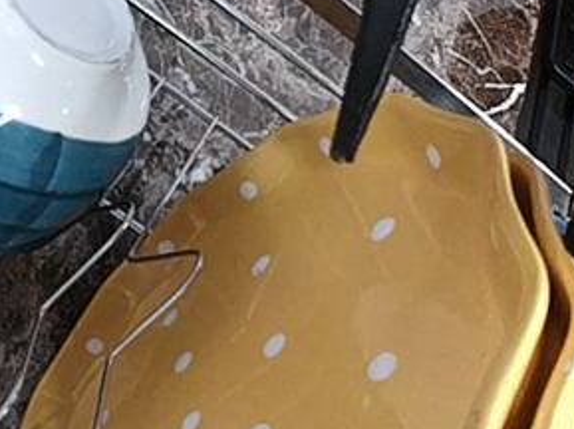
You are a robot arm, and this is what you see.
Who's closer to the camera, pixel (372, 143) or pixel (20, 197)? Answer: Looks like pixel (20, 197).
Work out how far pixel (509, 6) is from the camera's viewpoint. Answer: 18.0 in, roughly.
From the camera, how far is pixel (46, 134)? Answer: It's about 6.7 in away.
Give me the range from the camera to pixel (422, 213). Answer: Close to 6.9 in.
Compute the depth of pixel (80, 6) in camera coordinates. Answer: Somewhere near 7.3 in.
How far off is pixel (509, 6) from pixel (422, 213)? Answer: Around 13.4 in.
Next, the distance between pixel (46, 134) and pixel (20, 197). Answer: approx 0.8 in
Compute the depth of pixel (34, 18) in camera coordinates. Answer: It's roughly 6.6 in from the lens.
